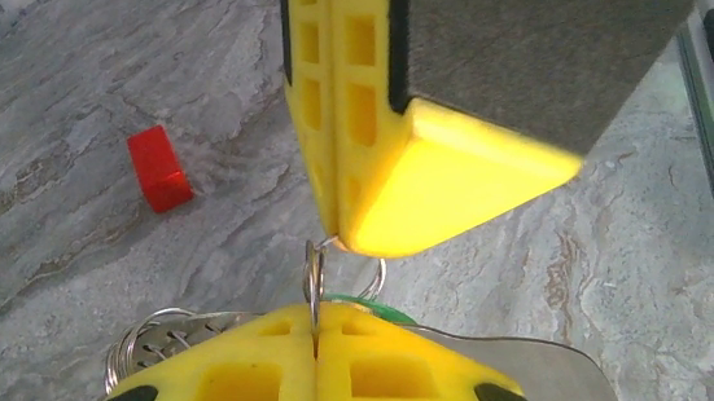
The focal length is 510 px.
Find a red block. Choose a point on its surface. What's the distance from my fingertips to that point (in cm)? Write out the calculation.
Where the fingertips would meet: pixel (312, 334), depth ≈ 9.3 cm
Red block: pixel (162, 180), depth ≈ 35.1 cm
Forward = object depth - fingertip depth = 35.1 - 9.3 = 25.8 cm
Right of the fingertips ≈ -10.0 cm
Down from the fingertips ≈ -0.9 cm
Straight-line distance = sqrt(forward^2 + right^2 + down^2) = sqrt(25.8^2 + (-10.0)^2 + (-0.9)^2) = 27.7 cm
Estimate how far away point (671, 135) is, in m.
0.341
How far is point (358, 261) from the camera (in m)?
0.313
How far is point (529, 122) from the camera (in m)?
0.073
